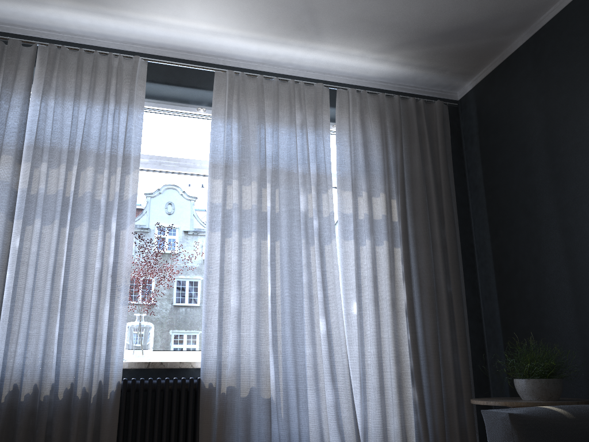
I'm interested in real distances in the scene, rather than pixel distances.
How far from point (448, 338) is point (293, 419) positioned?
3.84ft

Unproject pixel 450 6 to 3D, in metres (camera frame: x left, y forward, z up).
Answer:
(-1.00, 3.26, 1.42)

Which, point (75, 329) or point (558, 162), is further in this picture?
point (558, 162)

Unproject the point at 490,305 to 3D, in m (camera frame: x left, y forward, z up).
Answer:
(-1.42, 3.70, -0.55)

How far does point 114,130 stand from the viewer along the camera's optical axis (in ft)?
10.4

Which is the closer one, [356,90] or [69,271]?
[69,271]

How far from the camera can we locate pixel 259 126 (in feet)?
11.4

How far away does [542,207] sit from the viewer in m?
3.27

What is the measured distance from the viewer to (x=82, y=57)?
10.6ft

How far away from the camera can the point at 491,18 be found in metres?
3.37

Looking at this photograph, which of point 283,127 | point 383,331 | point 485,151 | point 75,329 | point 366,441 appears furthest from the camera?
point 485,151

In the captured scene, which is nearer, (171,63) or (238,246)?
(238,246)

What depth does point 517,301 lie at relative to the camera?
135 inches

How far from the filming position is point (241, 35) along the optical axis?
3.51 m

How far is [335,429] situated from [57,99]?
2.62 meters

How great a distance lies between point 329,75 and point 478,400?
8.36 ft

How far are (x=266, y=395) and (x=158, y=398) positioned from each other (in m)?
0.61

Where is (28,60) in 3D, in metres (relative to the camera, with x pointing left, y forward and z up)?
(1.67, 3.20, 1.06)

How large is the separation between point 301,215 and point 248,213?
37 cm

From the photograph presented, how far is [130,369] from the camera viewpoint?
3.02 metres

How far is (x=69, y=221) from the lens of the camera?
2.99 m

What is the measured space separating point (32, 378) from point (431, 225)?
105 inches

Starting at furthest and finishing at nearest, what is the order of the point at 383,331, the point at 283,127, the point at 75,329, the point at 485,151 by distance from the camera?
the point at 485,151 → the point at 283,127 → the point at 383,331 → the point at 75,329
